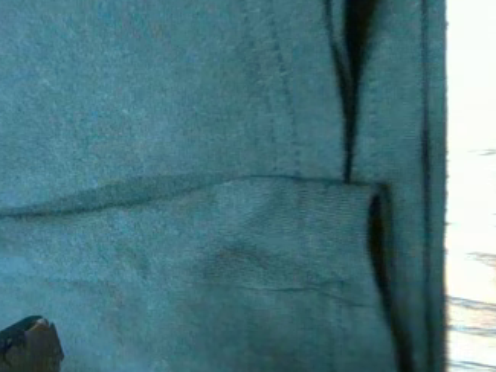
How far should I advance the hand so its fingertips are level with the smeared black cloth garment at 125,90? 0.072 m.
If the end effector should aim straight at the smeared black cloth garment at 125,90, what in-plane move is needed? 0.049 m left, 0.029 m up.
